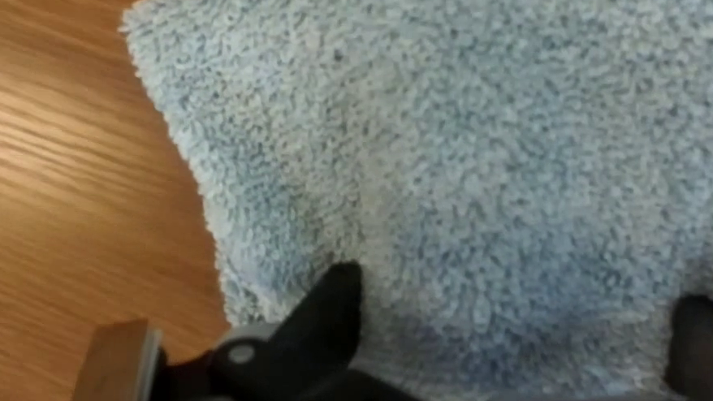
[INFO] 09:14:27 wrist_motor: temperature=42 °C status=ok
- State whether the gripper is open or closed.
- Open
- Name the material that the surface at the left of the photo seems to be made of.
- Wood, or a wood-look laminate
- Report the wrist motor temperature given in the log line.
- 42 °C
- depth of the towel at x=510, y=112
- ~12.0 cm
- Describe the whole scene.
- A fluffy, pale blue-grey cloth lies on a brown surface with visible grain. Dark gripper fingers reach in from the bottom of the view, close to the cloth. The picture is somewhat blurry, and light shines off the surface on the left.
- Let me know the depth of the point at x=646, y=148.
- ~11.8 cm
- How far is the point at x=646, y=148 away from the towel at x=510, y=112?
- ~2.9 cm
